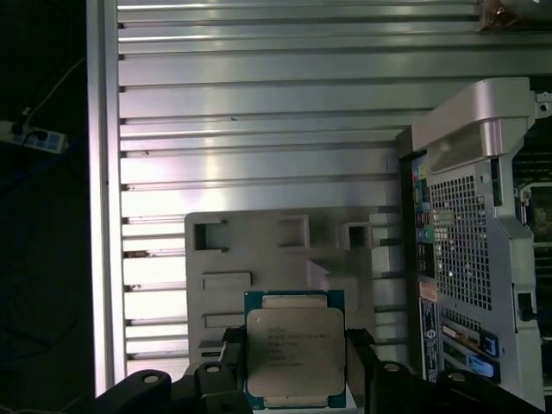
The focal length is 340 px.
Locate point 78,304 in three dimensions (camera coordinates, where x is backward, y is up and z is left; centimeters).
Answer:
(-118.2, -32.5, 69.3)

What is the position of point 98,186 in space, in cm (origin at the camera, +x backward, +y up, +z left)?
(-40.1, 2.9, 20.9)

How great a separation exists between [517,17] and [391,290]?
1.227 feet

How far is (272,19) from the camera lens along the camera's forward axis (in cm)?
41.9

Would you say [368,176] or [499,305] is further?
[368,176]

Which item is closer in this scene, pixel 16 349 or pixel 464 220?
pixel 464 220

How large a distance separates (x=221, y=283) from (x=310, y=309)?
256 mm

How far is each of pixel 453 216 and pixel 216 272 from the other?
0.837 ft

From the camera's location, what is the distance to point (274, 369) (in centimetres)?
14.3

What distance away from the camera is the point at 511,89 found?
0.247 m

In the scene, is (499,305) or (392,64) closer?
(499,305)

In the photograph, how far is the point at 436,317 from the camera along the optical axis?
383 millimetres

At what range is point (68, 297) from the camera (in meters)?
1.181

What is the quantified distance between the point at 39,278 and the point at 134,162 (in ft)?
3.462

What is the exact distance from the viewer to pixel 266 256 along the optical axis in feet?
1.307

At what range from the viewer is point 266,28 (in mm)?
418

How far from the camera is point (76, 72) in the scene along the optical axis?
1.215 meters

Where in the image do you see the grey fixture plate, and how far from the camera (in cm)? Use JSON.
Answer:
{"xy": [285, 250], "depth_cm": 39.9}

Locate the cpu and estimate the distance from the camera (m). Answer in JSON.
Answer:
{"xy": [295, 354], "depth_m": 0.143}
